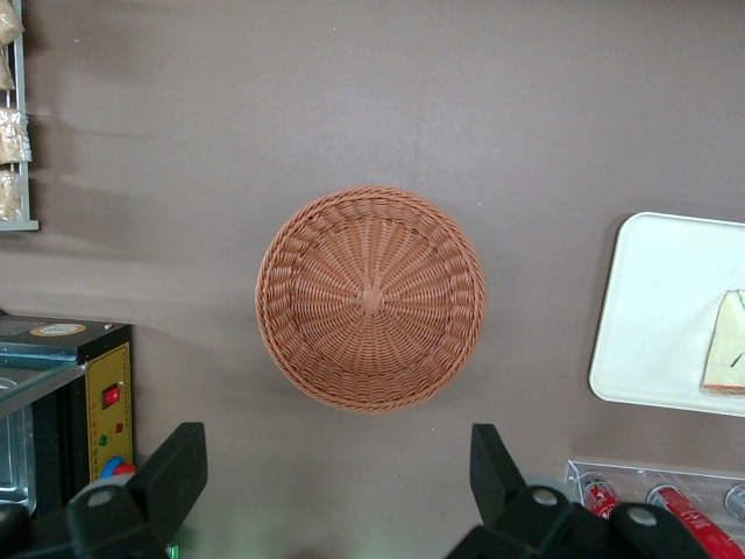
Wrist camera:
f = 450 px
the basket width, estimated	28.8 centimeters.
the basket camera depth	61.0 centimeters.
